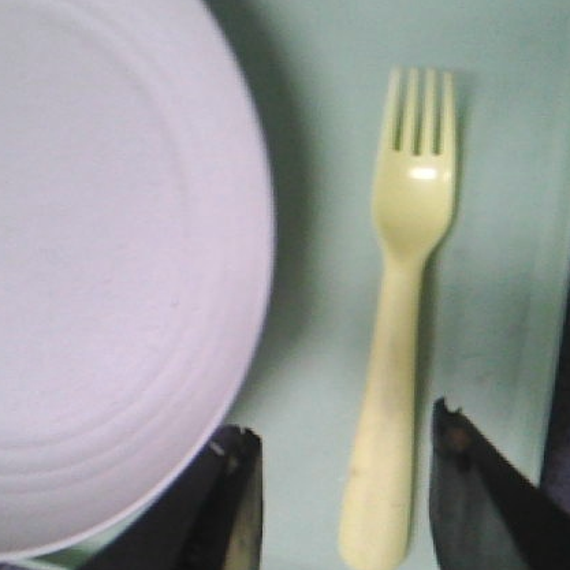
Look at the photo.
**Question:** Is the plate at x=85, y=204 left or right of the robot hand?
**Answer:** Left

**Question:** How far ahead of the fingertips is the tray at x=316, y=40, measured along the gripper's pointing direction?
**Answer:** About 14.7 cm

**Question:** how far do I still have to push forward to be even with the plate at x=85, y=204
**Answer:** About 14.4 cm

